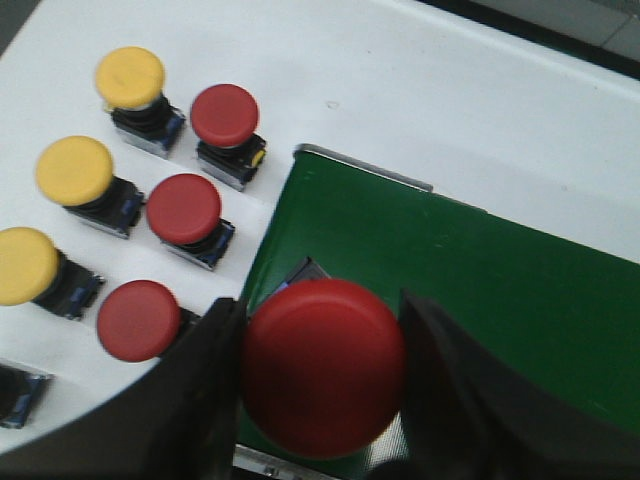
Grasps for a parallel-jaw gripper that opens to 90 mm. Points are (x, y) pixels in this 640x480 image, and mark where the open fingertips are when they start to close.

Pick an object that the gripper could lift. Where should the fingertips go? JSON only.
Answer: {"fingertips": [[47, 224], [135, 155]]}

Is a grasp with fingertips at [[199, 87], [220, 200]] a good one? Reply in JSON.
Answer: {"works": false, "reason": "blocked"}

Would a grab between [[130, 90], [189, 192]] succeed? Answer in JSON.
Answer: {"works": false, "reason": "misses"}

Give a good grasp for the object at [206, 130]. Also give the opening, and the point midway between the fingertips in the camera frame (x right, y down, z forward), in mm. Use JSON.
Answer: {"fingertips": [[178, 146], [277, 130]], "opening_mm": 60, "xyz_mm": [-56, -48, 297]}

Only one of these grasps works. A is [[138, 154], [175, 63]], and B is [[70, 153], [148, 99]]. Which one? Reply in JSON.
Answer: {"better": "A", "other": "finger_hits_object"}

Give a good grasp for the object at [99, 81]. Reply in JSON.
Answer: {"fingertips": [[93, 120], [188, 83]]}

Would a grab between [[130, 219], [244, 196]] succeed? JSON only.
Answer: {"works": true}

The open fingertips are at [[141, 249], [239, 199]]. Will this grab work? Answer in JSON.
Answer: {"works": true}

